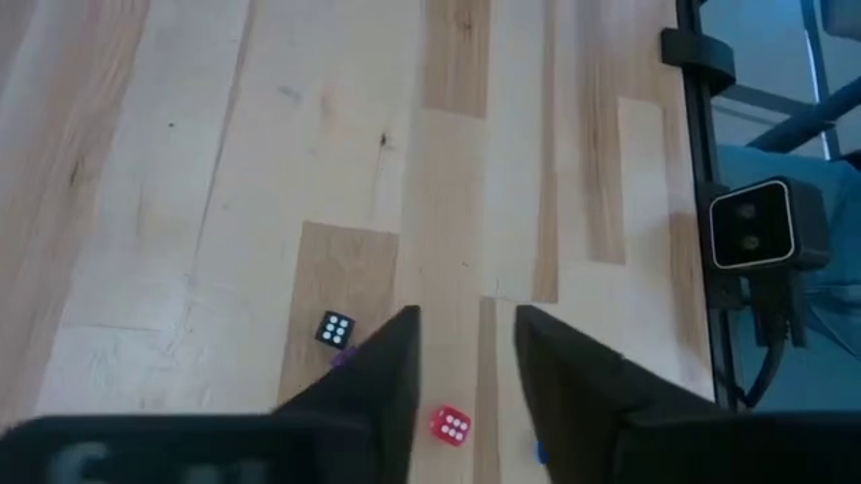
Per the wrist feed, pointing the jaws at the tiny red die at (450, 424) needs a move down.
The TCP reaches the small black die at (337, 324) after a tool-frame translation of 0.051 m to the left, 0.039 m down and 0.066 m forward.
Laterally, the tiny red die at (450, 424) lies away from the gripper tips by 0.003 m to the left.
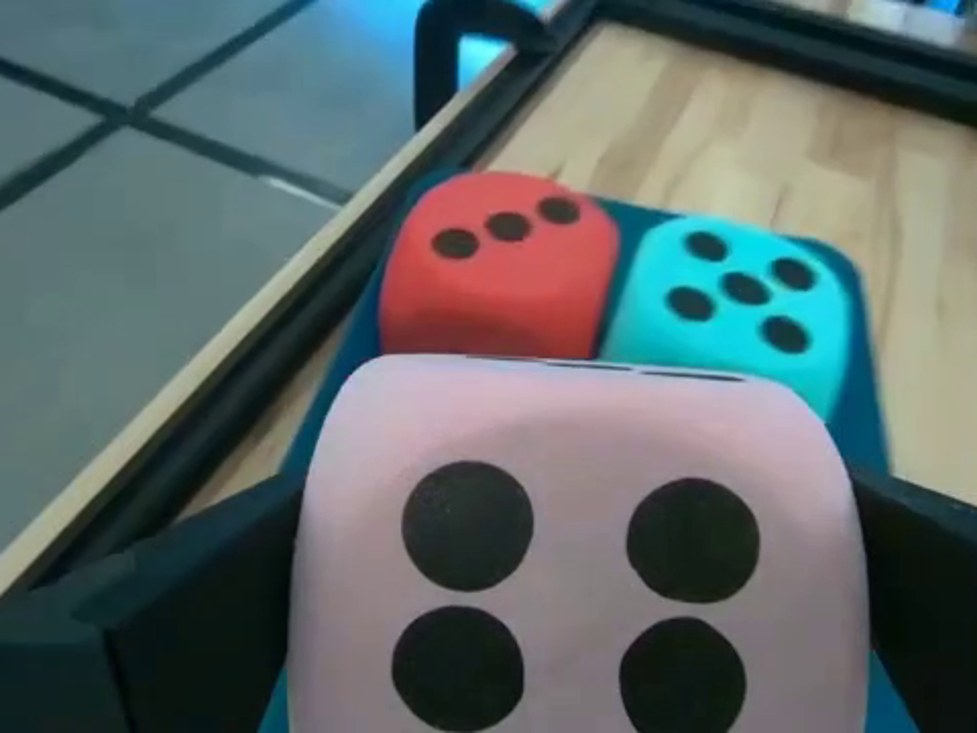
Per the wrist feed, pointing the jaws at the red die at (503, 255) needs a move up.
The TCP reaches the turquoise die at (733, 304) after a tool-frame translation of 0.063 m to the right, 0.000 m up and 0.124 m forward.
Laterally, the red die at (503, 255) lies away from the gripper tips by 0.016 m to the left.
